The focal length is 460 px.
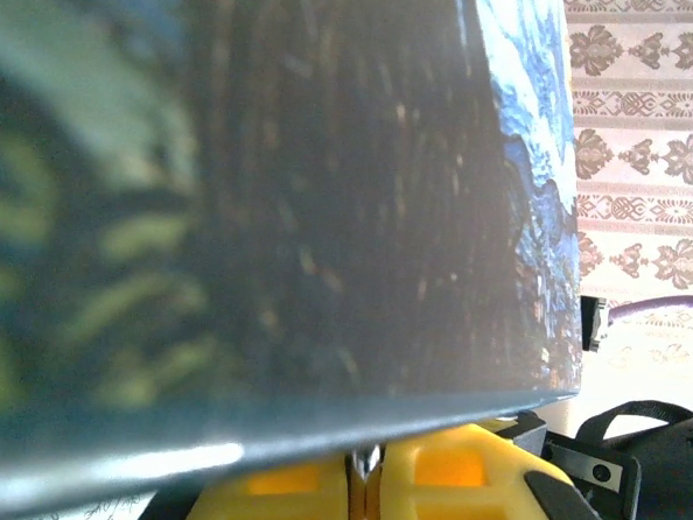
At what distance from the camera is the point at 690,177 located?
59.1 centimetres

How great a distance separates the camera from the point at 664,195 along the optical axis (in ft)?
1.958

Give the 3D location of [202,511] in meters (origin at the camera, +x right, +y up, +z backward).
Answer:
(-0.018, -0.031, -0.057)

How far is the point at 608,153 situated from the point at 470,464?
65.9cm

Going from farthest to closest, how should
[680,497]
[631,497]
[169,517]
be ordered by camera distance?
1. [680,497]
2. [631,497]
3. [169,517]

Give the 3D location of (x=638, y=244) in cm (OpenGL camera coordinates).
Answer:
(39.6, 2.1, -60.4)

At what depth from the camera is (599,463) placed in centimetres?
16.6

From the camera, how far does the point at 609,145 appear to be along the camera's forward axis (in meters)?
0.607

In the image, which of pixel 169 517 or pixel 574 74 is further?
pixel 574 74

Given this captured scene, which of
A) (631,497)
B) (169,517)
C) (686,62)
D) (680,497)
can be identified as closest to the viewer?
(169,517)

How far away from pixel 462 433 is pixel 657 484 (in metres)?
0.190

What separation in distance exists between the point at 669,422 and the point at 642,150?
0.502 m

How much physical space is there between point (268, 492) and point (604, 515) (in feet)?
0.508

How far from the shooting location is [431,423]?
6.5cm

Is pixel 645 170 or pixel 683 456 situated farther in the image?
pixel 645 170

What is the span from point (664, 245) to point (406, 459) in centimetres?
67.8

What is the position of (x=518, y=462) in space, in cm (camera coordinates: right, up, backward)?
(2.5, -3.0, -6.6)

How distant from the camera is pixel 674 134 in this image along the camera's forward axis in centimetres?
59.2

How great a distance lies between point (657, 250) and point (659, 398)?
7.91 inches

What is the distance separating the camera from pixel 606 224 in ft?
2.003

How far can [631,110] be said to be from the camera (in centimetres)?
60.1

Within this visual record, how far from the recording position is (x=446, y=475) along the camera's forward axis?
7.1cm

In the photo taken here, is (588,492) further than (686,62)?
No
